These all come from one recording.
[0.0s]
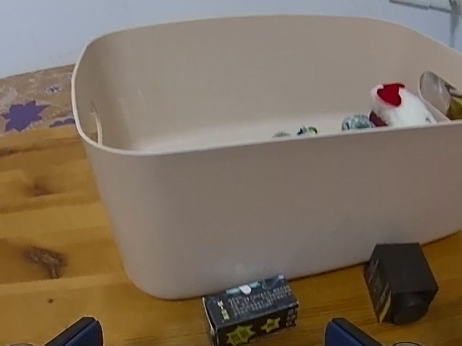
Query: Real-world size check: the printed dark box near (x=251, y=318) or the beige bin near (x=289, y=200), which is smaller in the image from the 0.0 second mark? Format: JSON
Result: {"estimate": "printed dark box"}
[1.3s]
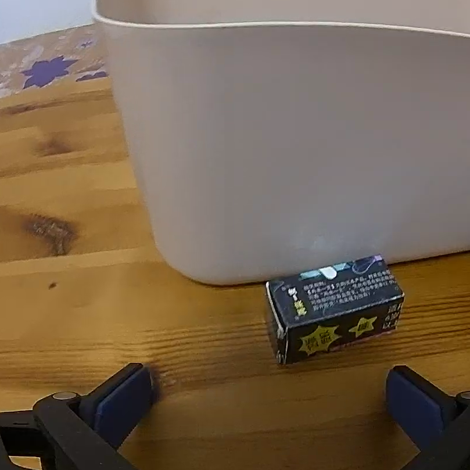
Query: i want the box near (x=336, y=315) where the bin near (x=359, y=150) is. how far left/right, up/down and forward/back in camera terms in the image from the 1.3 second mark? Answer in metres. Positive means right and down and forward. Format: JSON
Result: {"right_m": 0.004, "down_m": -0.054, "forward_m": -0.024}
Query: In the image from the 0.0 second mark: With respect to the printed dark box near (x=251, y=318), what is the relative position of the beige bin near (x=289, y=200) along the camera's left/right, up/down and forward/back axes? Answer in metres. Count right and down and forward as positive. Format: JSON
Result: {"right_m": 0.016, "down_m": -0.063, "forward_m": -0.021}
